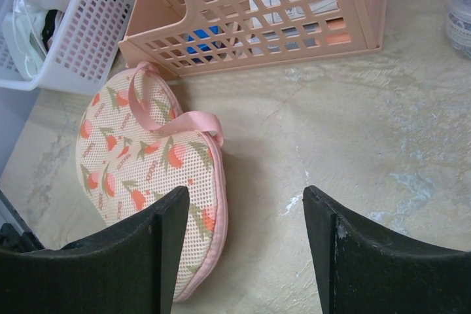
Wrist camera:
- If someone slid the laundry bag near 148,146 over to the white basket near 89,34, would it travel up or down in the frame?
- Up.
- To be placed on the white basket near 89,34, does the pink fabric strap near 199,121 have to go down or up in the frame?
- Up.
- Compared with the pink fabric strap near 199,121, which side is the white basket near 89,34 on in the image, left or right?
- Left.
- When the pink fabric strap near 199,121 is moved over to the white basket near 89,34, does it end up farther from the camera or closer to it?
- Farther.
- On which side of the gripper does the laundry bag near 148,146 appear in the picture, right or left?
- Left.
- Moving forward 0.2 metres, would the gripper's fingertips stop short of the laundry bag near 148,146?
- No.
